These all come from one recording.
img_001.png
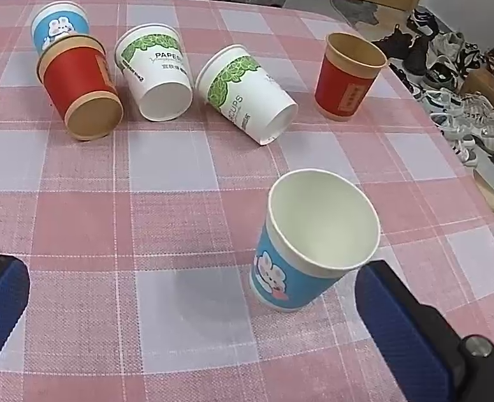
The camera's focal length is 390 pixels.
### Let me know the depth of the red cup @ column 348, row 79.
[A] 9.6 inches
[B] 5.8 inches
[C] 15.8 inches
[C] 15.8 inches

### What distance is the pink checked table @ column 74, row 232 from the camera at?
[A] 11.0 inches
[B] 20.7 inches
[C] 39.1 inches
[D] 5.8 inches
[A] 11.0 inches

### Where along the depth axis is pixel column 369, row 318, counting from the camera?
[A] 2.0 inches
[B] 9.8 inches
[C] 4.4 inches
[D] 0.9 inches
[C] 4.4 inches

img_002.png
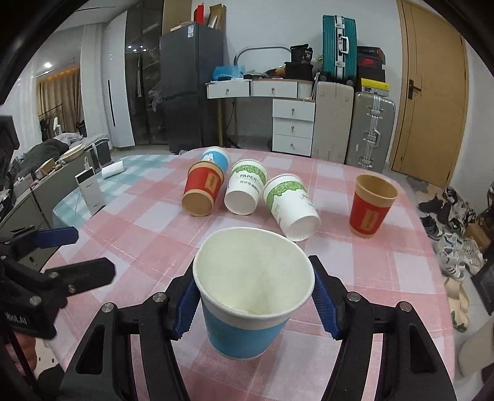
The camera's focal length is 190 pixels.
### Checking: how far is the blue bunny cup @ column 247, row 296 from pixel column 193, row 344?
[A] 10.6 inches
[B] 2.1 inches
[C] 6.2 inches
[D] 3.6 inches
[D] 3.6 inches

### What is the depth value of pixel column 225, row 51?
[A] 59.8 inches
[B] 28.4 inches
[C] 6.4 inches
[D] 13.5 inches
[A] 59.8 inches

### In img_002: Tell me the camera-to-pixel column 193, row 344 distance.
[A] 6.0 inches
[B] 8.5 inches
[A] 6.0 inches

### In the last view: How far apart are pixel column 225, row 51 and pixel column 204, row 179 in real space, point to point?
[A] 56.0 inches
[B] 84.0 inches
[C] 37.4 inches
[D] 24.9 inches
[B] 84.0 inches

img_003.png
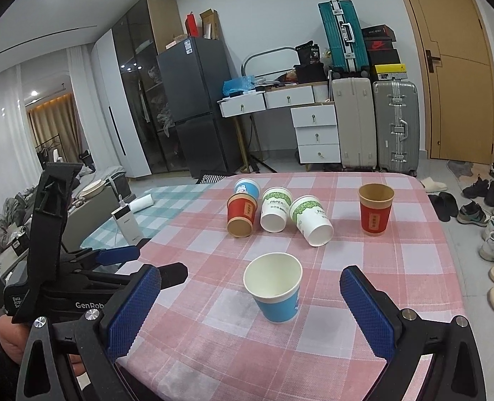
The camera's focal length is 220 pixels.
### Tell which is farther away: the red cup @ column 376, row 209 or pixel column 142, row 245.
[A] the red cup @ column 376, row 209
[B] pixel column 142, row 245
[B] pixel column 142, row 245

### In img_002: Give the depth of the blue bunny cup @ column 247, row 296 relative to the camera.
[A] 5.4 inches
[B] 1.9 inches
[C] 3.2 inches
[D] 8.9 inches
[A] 5.4 inches

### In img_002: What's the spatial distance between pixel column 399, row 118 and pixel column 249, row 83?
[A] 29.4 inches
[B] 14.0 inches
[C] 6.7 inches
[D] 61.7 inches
[D] 61.7 inches

